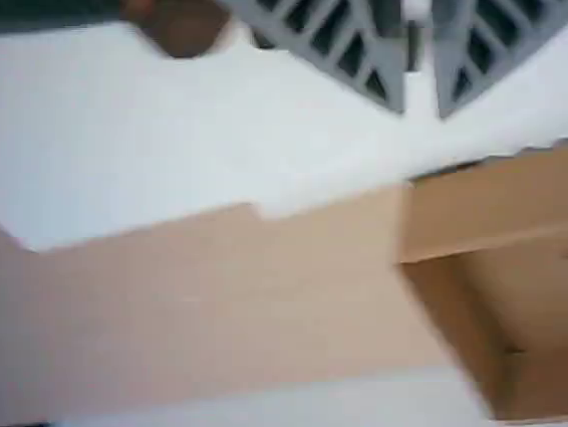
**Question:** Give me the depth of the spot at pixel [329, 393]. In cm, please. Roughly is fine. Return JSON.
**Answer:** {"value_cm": 51}

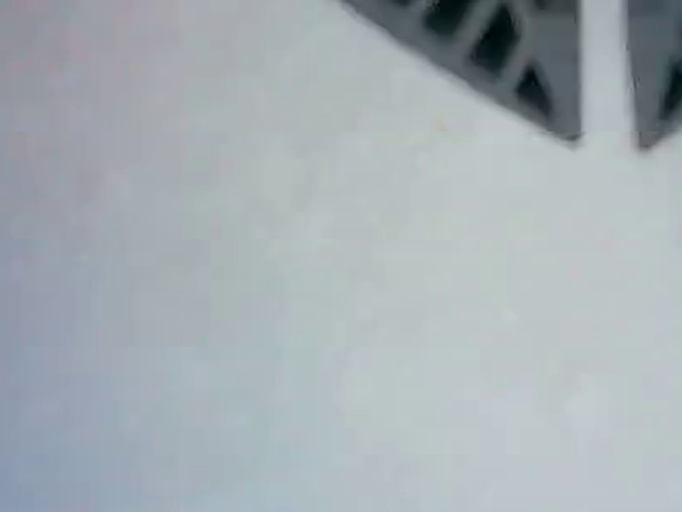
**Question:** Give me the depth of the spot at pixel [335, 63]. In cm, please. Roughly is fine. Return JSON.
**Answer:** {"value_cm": 22}

